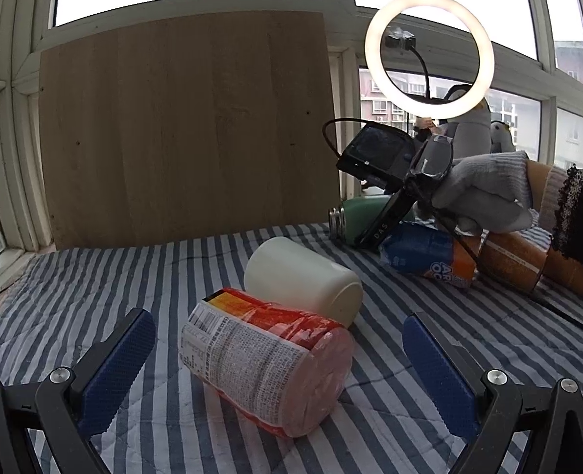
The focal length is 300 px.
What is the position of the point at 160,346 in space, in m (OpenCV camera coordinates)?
(-0.125, 0.108, 0.259)

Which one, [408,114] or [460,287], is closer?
[460,287]

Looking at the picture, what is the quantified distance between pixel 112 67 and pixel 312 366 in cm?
53.8

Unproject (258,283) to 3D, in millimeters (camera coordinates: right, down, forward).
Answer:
(-31, 44, 282)

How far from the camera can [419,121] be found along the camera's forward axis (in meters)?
0.540

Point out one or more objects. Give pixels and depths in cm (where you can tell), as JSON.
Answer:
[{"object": "white cup", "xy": [303, 280], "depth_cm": 25.4}, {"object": "ring light", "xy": [430, 55]}, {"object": "wooden board", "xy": [190, 123], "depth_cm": 45.7}]

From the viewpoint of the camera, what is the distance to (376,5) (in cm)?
52.6

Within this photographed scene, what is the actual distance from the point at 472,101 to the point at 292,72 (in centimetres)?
35.0

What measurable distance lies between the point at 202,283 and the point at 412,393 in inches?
10.85

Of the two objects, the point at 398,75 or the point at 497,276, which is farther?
the point at 398,75

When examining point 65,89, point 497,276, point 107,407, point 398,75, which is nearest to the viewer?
point 107,407

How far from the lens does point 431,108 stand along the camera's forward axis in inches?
19.95

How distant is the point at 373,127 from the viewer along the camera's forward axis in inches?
13.67

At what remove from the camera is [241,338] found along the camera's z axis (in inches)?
6.81

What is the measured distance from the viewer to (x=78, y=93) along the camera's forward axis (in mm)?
387

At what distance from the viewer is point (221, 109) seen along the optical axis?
1.518 feet

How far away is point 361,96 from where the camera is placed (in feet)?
1.975

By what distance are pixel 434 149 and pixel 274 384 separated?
0.286 m
